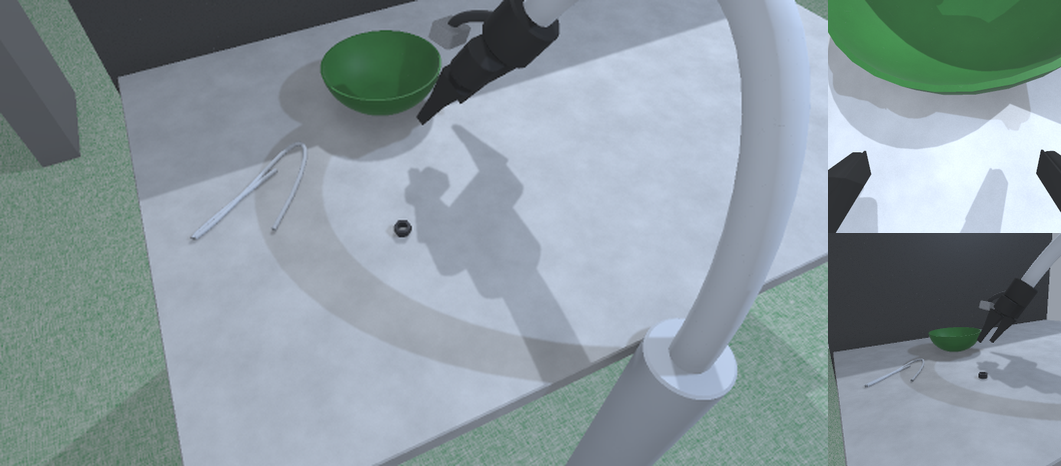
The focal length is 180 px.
1. In three-dimensional space, how far apart are the point at (903,194) and the point at (981,121)? Answer in a sentence.
In the real scene, the point at (903,194) and the point at (981,121) are separated by 8.0 centimeters, point to point.
2. Next: the point at (980,31) or the point at (842,113), which is closer to the camera? Answer in a sentence.
For the point at (980,31) versus the point at (842,113), closer to the camera is the point at (980,31).
3. What is the distance between the camera and the point at (829,12)? Answer in a sentence.
The distance between the lens and the point at (829,12) is 10.7 centimeters.
4. Quick one: the point at (938,119) or the point at (835,135), which is farther out from the camera? Answer in a sentence.
In terms of distance to the camera, between the point at (835,135) and the point at (938,119) the larger belongs to the point at (835,135).
5. Guess how far the point at (903,194) is from the lens. Answer in a sentence.
The distance from the camera to the point at (903,194) is 13.8 centimeters.
6. Kindly provide the distance between the point at (829,12) and the point at (938,119). Answer in a sentence.
The distance separating the point at (829,12) and the point at (938,119) is roughly 9.3 centimeters.
7. How far is the point at (842,113) located from the point at (980,31)? Answer in a sentence.
The 3D distance between the point at (842,113) and the point at (980,31) comes to 13.7 centimeters.
